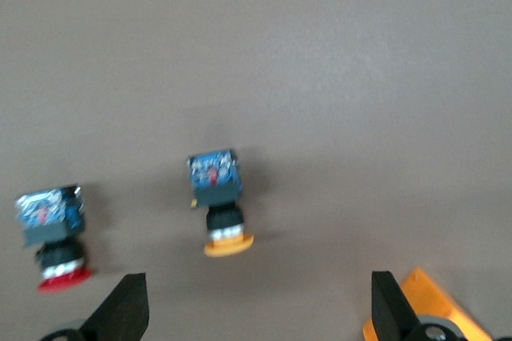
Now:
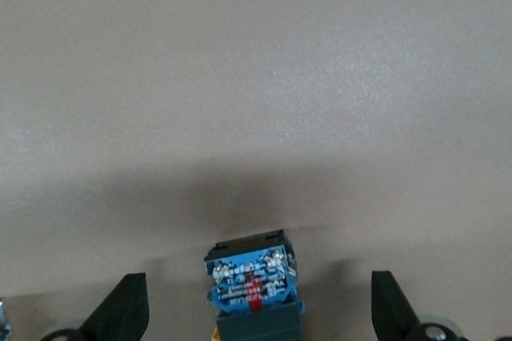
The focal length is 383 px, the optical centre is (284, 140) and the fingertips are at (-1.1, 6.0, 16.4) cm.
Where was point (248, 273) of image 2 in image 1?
[210, 167]
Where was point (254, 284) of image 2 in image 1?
[213, 172]
